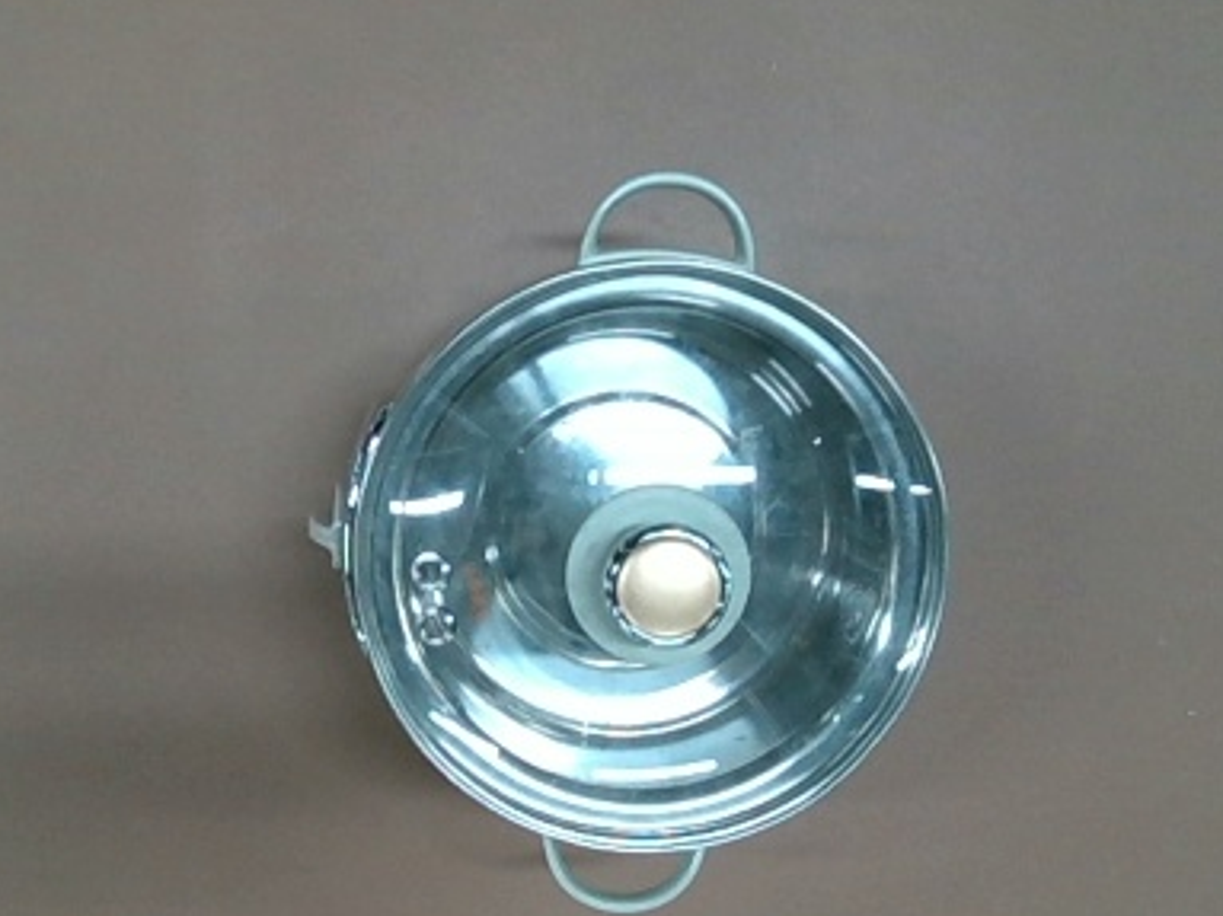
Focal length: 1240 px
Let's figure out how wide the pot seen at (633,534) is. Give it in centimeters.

~24.4 centimeters.

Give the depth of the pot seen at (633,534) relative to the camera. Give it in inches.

~17.8 inches.

